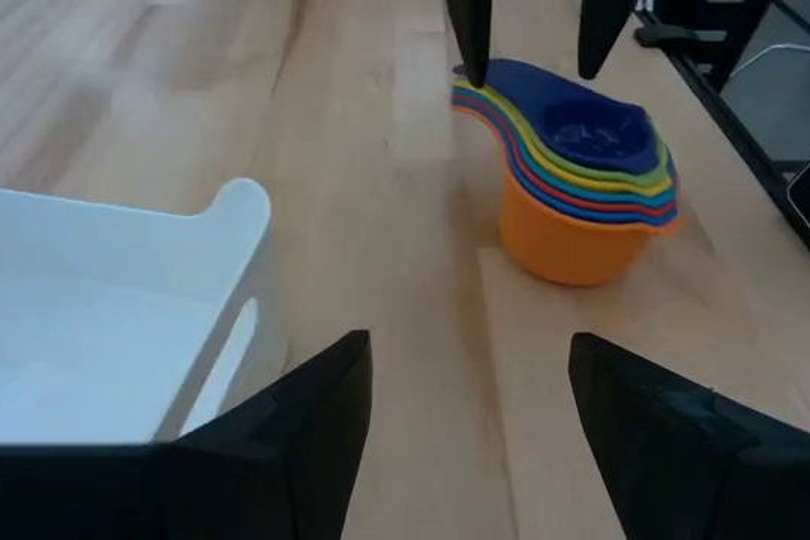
In the pointing direction, the distance still to close between the jaws and the white basket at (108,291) is 118 millimetres.
For alignment with the orange cup, the direction of travel is right.
In this image, the white basket sits on the gripper's left.
